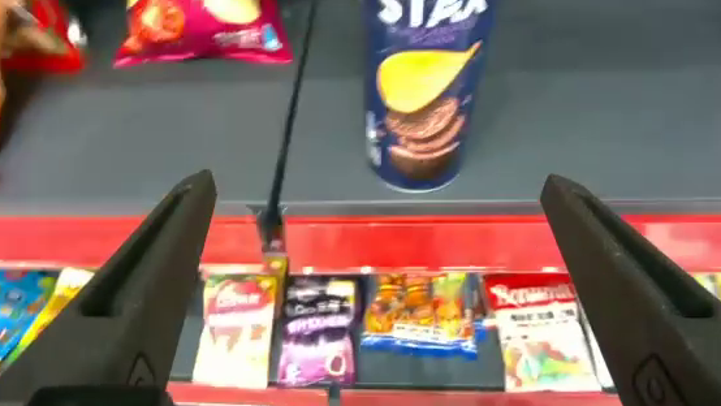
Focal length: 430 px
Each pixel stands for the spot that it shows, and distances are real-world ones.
What's the straight distance from pixel (x=453, y=292) over to pixel (x=592, y=21)? Reply in plain English.
The actual distance between pixel (x=453, y=292) and pixel (x=592, y=21) is close to 39.0 cm.
From where this photo was taken, how far away is pixel (x=30, y=42)? Reply in plain English.
Looking through the camera, pixel (x=30, y=42) is about 38.2 cm away.
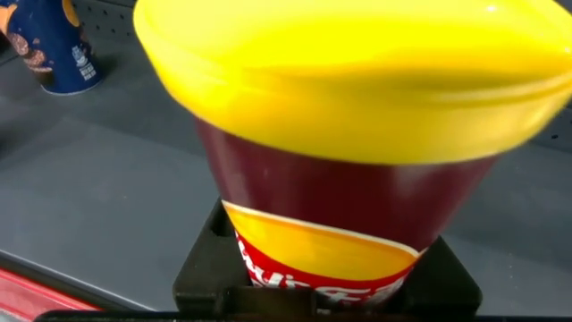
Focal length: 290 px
What's the straight distance from pixel (x=139, y=241) over to pixel (x=473, y=207)? Reply in plain English.
The actual distance between pixel (x=139, y=241) and pixel (x=473, y=207) is close to 29.3 cm.
From where this photo was taken, how far away is pixel (x=163, y=182)? Reply in plain English.
Looking through the camera, pixel (x=163, y=182) is about 26.4 cm away.
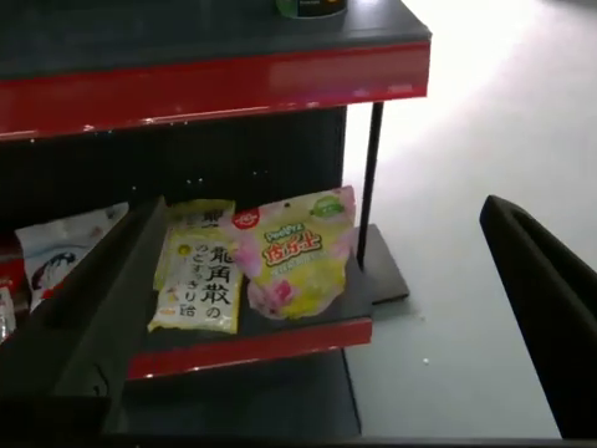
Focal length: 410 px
What's the straight distance from pixel (x=481, y=44) over to pixel (x=271, y=411)? Reply in plain English.
The actual distance between pixel (x=481, y=44) and pixel (x=271, y=411) is close to 195.1 cm.
From where this photo was taken, how far away is pixel (x=326, y=398)? Reply in plain English.
Looking through the camera, pixel (x=326, y=398) is about 90.5 cm away.
